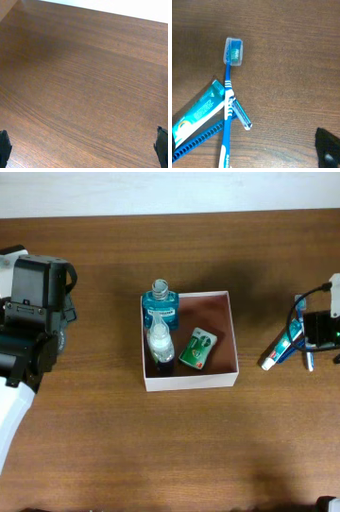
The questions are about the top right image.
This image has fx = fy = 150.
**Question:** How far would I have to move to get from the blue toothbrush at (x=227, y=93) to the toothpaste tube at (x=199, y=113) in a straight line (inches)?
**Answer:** Just about 1.7 in.

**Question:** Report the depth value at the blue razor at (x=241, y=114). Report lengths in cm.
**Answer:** It's 19.2 cm away.

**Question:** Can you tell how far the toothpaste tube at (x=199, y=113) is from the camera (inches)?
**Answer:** It's about 7.2 in away.

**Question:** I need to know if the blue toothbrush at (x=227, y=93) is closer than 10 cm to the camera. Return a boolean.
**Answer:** False

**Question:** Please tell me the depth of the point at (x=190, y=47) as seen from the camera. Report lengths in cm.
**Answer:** It's about 21.2 cm away.

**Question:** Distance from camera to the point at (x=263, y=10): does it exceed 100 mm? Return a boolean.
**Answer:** True

